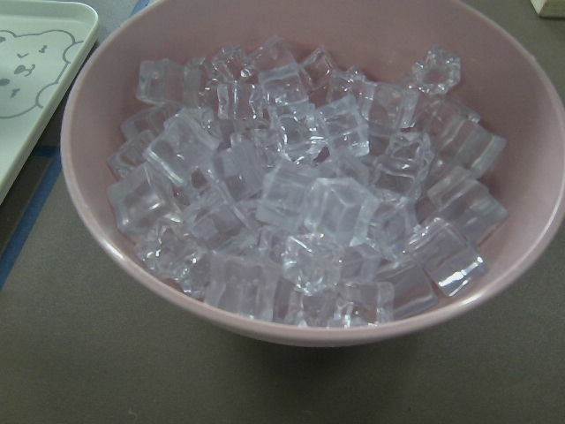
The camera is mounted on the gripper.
Distance of the ice seen at <300, 195> from the lens? roughly 18.1 cm
How far apart are the surface at <117, 365> and the ice seen at <300, 195> in real space, point to point? roughly 12.6 cm
The surface at <71, 111> or the surface at <56, 290>: which one is nearer the camera? the surface at <71, 111>
is the surface at <467, 140> behind the surface at <528, 225> depth-wise
True or false? true
